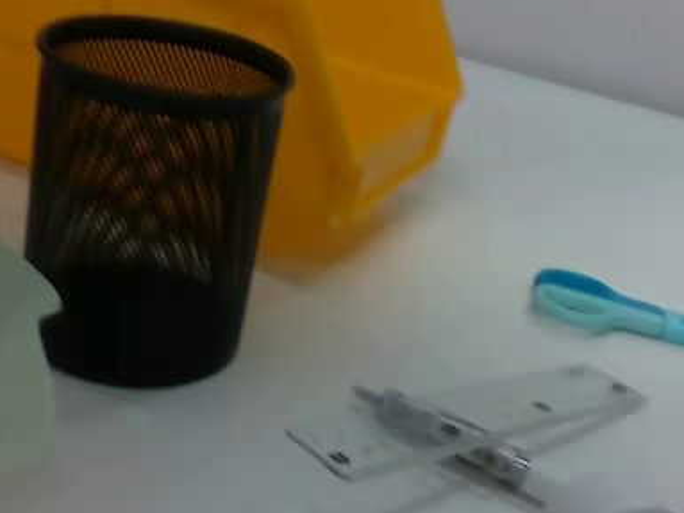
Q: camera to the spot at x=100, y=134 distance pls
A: 12.5 inches.
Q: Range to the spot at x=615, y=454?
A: 14.9 inches.
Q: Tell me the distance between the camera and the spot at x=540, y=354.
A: 17.1 inches.
